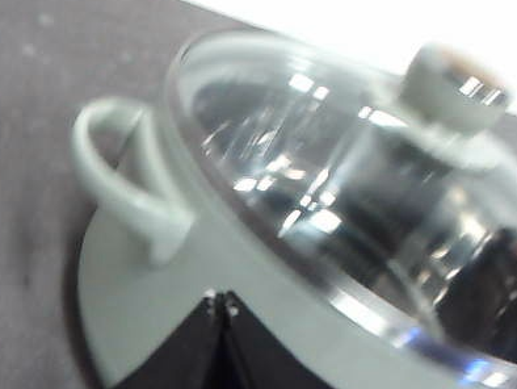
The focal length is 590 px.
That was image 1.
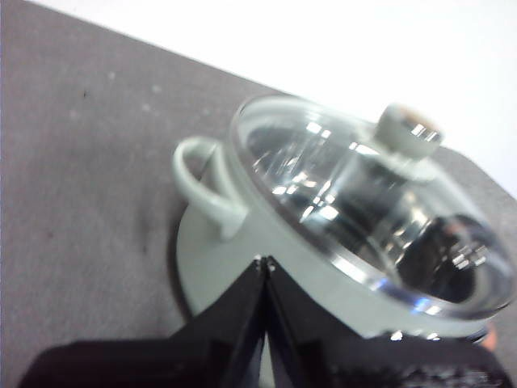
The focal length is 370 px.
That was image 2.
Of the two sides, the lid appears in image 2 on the right.
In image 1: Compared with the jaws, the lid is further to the right in the image.
